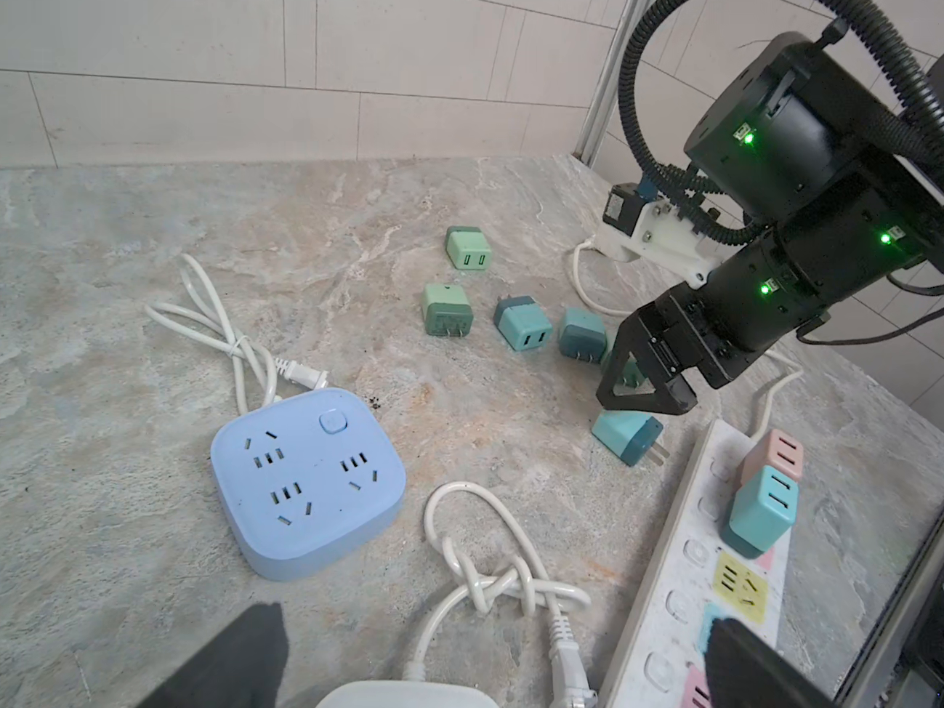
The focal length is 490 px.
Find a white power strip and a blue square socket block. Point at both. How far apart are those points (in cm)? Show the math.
White power strip: pixel (706, 583), depth ~ 31.1 cm
Blue square socket block: pixel (309, 468), depth ~ 29.2 cm
Gap across the image ~ 25.7 cm
Depth gap = 31.1 - 29.2 = 1.9 cm
Total distance = sqrt(gap across the image**2 + depth gap**2) = sqrt(25.7**2 + 1.9**2) = 25.8 cm
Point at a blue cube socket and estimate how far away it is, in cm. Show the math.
Position in the image: (764, 501)
Edges: (729, 545), (791, 480)
Size in the image = sqrt((791 - 729)**2 + (545 - 480)**2) = 90 px
Real size ~ 5.8 cm
Distance = focal length * real size / size in the image = 490 * 5.8 / 90 = 31.6 cm
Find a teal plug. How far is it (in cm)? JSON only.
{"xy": [628, 432], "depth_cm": 39.7}
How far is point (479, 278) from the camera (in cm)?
54.2
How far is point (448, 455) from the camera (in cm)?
36.5
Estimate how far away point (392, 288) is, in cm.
48.7
